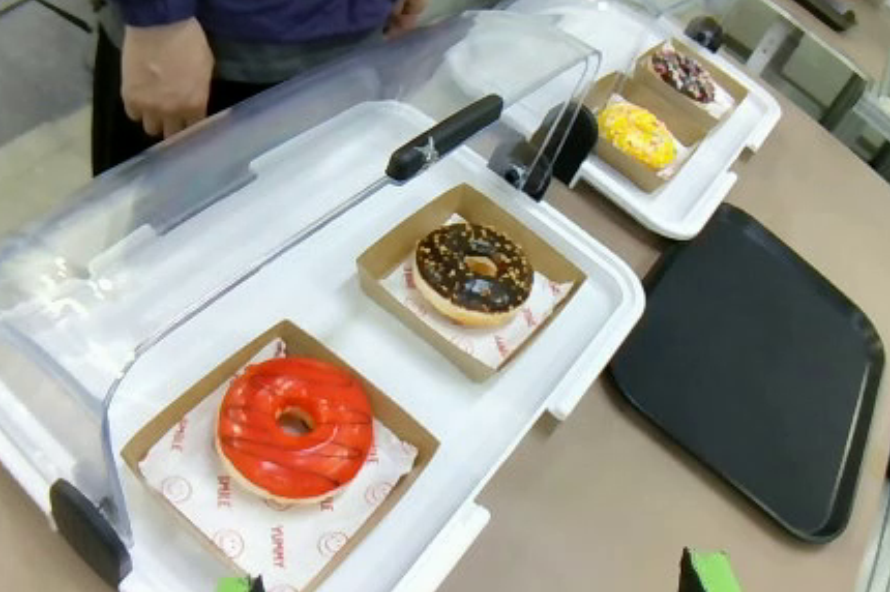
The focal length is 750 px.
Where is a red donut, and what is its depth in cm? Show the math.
Position in the image: (297, 417)
Opposite edges: (219, 423), (371, 436)
Apparent size = √((371 - 219)² + (436 - 423)²) = 153 px
Real size ≈ 9.1 cm
Distance = focal length × real size / apparent size = 750 × 9.1 / 153 = 44.6 cm
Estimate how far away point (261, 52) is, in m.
0.721
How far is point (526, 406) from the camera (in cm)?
52.7
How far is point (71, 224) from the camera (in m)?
0.326
